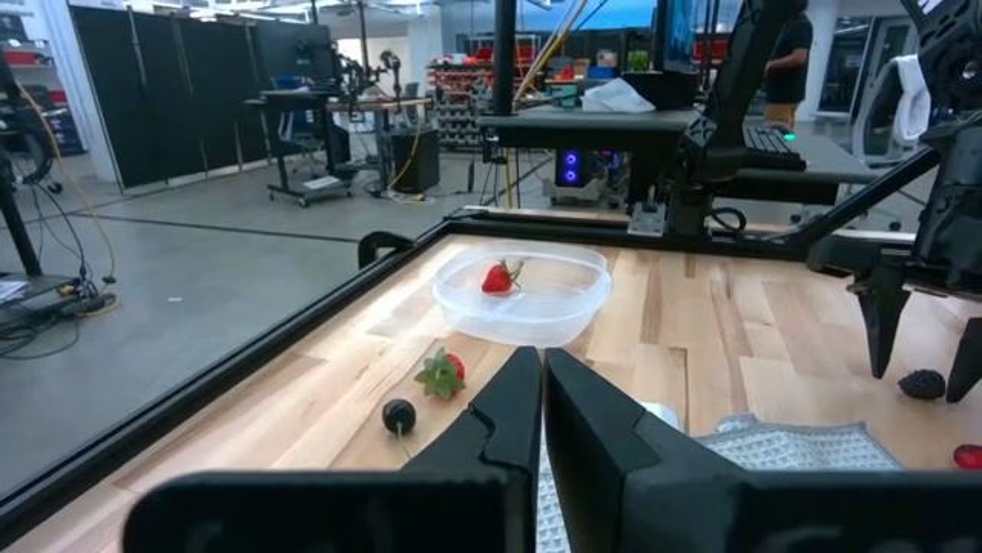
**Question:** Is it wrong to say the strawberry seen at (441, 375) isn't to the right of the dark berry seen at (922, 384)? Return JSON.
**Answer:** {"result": "no"}

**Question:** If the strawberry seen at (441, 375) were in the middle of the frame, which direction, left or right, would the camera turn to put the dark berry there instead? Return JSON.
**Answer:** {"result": "right"}

